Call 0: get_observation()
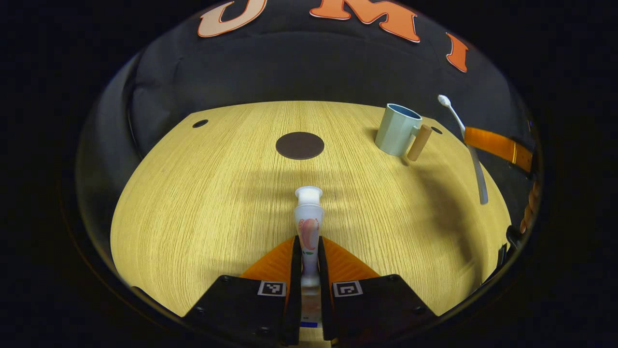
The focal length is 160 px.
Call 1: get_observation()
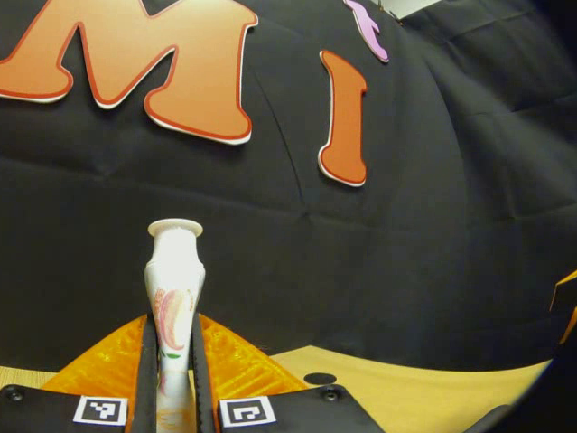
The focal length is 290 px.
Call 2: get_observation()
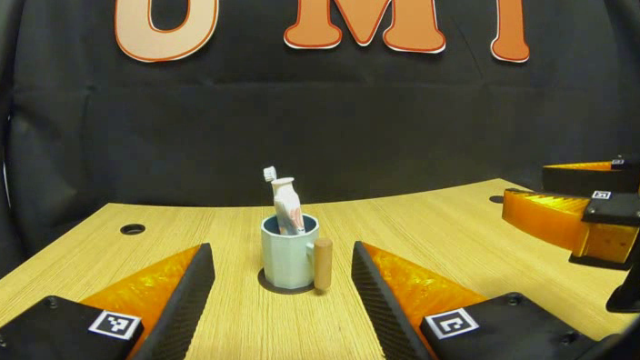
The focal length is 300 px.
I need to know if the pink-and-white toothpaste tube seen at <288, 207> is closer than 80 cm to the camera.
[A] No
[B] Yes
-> B
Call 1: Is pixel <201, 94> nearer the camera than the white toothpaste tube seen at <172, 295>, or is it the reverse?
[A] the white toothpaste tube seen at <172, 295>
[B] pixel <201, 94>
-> A
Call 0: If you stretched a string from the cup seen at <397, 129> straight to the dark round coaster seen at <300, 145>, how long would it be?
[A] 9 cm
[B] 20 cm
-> B
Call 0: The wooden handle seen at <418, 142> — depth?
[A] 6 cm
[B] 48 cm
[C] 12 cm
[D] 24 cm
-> D
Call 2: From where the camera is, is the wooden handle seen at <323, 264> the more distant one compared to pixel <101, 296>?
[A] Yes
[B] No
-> A
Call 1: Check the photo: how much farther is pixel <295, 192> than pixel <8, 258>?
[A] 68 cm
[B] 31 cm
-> B
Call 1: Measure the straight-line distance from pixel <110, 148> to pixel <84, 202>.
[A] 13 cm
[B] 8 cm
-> B
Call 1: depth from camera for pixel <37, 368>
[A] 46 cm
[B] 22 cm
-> B
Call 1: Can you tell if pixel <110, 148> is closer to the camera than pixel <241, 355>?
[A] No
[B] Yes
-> A
